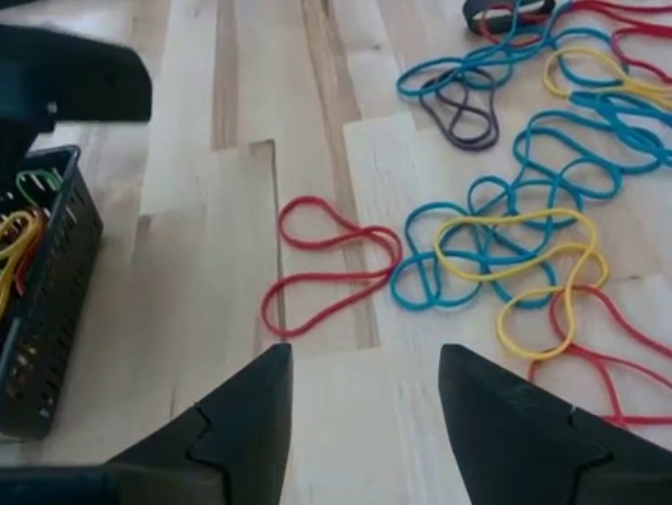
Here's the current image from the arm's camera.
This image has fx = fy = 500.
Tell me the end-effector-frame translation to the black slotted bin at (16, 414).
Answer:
left by 13.6 cm / down by 6.5 cm / forward by 7.2 cm
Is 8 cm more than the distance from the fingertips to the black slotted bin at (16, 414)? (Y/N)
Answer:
N
